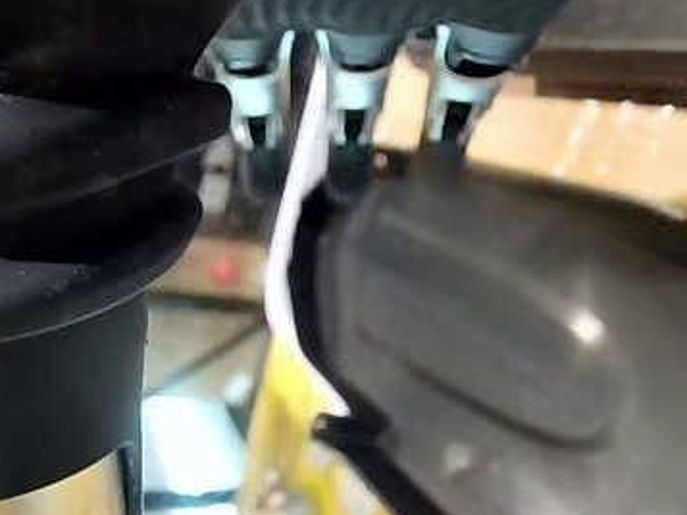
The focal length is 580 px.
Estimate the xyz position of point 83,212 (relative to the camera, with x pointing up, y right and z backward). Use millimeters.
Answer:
(5, -27, -58)

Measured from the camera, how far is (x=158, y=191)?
68mm

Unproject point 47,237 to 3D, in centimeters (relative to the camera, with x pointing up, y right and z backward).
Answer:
(0.2, -3.0, -5.6)

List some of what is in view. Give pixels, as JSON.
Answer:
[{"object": "housing", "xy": [578, 385]}]

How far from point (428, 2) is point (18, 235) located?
7.6 centimetres

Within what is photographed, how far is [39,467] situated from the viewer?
0.067 metres

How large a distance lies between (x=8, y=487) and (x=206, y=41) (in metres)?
0.057

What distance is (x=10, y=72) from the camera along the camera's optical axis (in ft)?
0.157

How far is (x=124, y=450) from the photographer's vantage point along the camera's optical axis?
0.078 m

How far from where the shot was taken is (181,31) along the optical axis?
59mm

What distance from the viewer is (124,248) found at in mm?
61

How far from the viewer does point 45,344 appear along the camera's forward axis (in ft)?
0.199

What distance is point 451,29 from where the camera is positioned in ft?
0.420

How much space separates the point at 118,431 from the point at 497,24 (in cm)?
9.5
